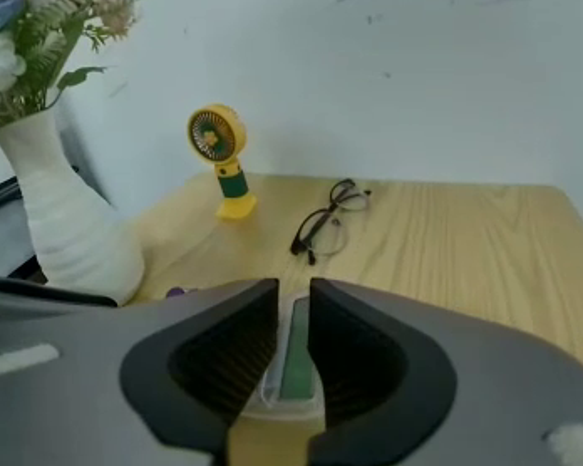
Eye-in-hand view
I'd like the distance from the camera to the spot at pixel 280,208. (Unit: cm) 33.2 centimetres
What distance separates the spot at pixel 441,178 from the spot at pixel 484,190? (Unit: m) 0.056 metres
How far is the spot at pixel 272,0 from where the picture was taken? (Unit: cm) 23.0 centimetres
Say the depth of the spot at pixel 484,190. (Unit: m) 0.263 metres
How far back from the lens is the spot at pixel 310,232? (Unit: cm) 27.3 centimetres
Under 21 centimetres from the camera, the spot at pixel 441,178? no
